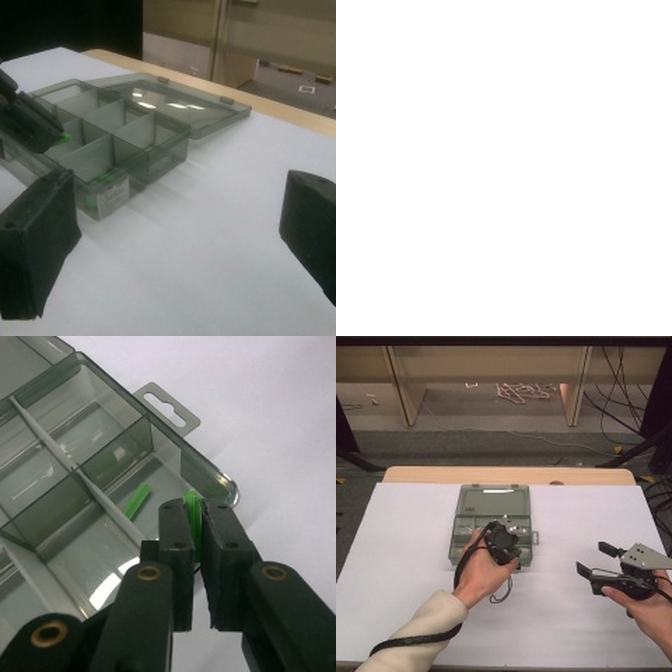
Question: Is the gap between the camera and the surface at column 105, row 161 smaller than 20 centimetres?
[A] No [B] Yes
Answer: A

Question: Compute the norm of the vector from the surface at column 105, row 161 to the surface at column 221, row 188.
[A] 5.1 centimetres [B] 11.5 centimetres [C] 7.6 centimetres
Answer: B

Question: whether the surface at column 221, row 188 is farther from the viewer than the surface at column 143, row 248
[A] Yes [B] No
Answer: A

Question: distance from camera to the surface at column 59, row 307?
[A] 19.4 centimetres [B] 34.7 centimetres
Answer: A

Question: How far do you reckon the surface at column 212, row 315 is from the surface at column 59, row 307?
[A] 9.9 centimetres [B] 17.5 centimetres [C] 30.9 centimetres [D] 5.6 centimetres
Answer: A

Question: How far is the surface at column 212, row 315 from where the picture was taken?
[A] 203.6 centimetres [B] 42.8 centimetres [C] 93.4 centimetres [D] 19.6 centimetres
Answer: D

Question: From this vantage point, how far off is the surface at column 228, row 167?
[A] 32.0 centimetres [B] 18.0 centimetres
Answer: A

